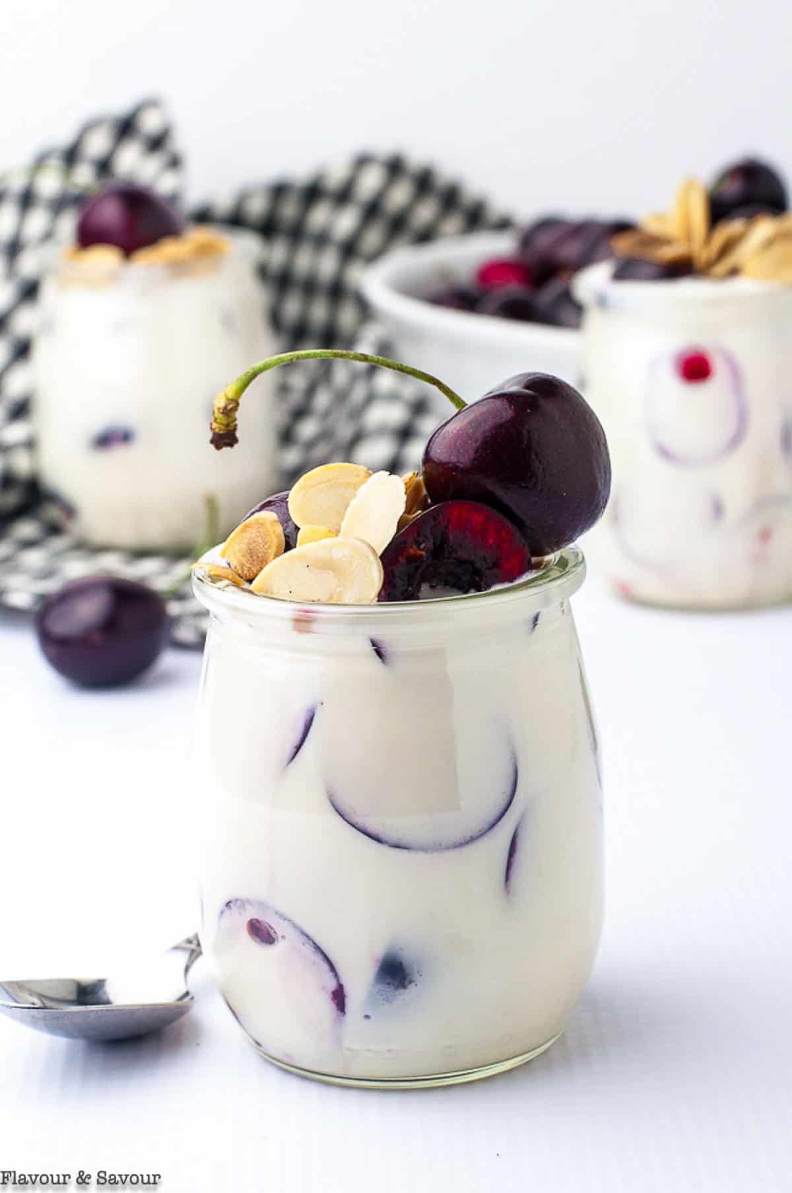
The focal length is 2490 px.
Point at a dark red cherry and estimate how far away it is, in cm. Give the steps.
Location: (526, 459)
Opposite edges: (435, 431), (610, 486)
Span in pixels = sqrt((610 - 435)^2 + (486 - 431)^2) = 183 px
Physical span ≈ 2.8 cm
Distance from the camera = focal length * physical span / span in pixels = 2490 * 2.8 / 183 = 38.1 cm
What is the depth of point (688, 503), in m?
0.652
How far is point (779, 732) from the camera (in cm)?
56.5
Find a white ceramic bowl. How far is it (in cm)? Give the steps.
Location: (461, 329)
Opposite edges: (370, 265), (575, 384)
Span in pixels = sqrt((575 - 370)^2 + (384 - 265)^2) = 237 px
Physical span ≈ 7.0 cm
Distance from the camera = focal length * physical span / span in pixels = 2490 * 7.0 / 237 = 73.5 cm
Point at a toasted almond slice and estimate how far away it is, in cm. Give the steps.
Location: (325, 573)
Opposite edges: (253, 581), (381, 569)
Span in pixels = sqrt((381 - 253)^2 + (581 - 569)^2) = 129 px
Physical span ≈ 1.9 cm
Distance from the camera = focal length * physical span / span in pixels = 2490 * 1.9 / 129 = 36.7 cm
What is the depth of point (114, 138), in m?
0.846
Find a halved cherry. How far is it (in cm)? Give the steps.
Location: (453, 552)
Opposite edges: (383, 567), (523, 538)
Span in pixels = sqrt((523 - 383)^2 + (567 - 538)^2) = 143 px
Physical span ≈ 2.2 cm
Distance from the camera = focal length * physical span / span in pixels = 2490 * 2.2 / 143 = 38.3 cm
